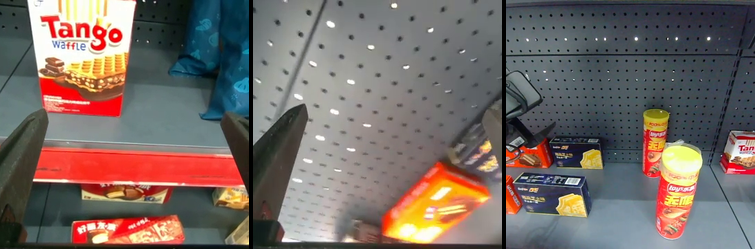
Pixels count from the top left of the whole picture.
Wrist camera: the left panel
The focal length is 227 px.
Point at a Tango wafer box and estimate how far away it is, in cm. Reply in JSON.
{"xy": [84, 59], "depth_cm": 26.6}
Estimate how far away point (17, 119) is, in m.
0.296
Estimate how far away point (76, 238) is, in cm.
50.7
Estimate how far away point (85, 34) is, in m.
0.247
